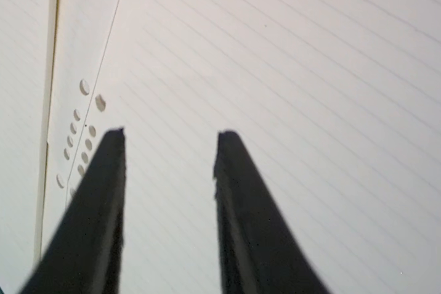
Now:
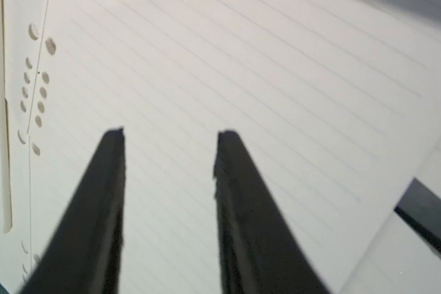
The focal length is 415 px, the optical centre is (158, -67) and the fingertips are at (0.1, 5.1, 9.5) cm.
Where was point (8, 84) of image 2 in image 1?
[52, 130]
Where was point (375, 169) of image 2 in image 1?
[416, 269]
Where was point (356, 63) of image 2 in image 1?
[404, 170]
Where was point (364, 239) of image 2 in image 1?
out of view
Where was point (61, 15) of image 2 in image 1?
[114, 76]
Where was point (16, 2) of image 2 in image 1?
[69, 57]
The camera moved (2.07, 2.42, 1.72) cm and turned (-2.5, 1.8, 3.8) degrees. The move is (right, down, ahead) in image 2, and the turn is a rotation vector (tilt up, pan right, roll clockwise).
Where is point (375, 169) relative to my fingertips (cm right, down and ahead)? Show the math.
Same point in image 1: (416, 269)
Lens distortion: small, but non-square pixels can throw off triangulation
Estimated depth ≈ 12.8 cm
Right of the camera ≈ 6.7 cm
Down from the camera ≈ 6.8 cm
From the fingertips = (right, down, depth) - fingertips = (6.7, 6.8, 12.8) - (0.1, 5.1, 9.5) = (6.6, 1.7, 3.3) cm
If I closed now, would that point be between the fingertips? no
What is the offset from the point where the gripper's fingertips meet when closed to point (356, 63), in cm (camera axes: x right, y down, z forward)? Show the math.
Same point in image 1: (404, 170)
Lens distortion: small, but non-square pixels can throw off triangulation
Estimated depth ≈ 12.4 cm
Right of the camera ≈ 5.9 cm
Down from the camera ≈ 3.7 cm
From the fingertips = (right, down, depth) - fingertips = (5.9, 3.7, 12.4) - (0.1, 5.1, 9.5) = (5.8, -1.4, 2.9) cm
If I closed now, would that point be between the fingertips? no
